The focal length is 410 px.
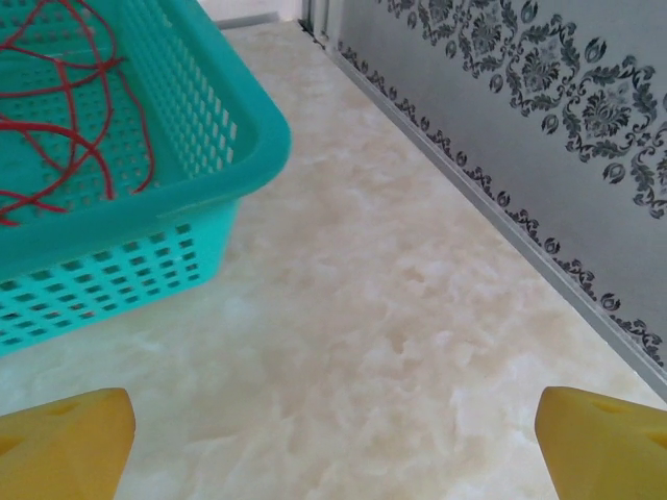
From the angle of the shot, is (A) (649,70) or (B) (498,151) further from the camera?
(B) (498,151)

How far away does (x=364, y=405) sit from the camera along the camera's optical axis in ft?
0.675

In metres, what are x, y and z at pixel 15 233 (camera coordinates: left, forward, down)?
(0.095, 0.121, -0.006)

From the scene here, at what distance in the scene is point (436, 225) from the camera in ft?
0.948

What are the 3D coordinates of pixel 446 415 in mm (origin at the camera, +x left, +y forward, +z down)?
(-57, 207, 82)

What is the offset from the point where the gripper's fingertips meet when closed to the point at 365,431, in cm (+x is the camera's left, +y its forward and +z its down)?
(-1.5, 10.5, 5.1)

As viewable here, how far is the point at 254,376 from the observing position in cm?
20.9

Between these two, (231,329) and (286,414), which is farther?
(231,329)

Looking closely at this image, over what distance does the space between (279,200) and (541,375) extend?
7.70 inches

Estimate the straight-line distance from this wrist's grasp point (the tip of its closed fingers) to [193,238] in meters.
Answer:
0.115

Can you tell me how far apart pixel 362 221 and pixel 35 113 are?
26.4 cm

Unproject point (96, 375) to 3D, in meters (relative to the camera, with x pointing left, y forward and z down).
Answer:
(0.117, 0.201, 0.060)

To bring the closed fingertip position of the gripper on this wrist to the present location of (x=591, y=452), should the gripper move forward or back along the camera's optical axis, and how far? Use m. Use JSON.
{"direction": "back", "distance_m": 0.017}

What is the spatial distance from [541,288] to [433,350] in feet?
0.300

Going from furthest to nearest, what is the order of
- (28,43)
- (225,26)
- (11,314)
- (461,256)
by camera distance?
(225,26) → (28,43) → (461,256) → (11,314)

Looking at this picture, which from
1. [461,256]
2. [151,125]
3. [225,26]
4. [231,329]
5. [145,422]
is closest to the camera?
[145,422]

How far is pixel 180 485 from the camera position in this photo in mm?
176

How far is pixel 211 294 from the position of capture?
0.235 meters

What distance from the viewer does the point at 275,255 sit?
257mm

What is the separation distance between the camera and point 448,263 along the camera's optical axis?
26.9cm

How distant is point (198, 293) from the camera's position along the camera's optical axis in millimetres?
235

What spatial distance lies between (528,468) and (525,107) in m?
0.257

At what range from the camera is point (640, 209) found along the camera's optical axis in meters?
0.269

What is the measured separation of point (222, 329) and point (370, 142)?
20.0cm

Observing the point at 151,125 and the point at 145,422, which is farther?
the point at 151,125

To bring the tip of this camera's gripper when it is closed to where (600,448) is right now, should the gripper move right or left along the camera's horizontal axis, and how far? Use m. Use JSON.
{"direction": "right", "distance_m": 0.048}

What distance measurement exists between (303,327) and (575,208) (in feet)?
0.751
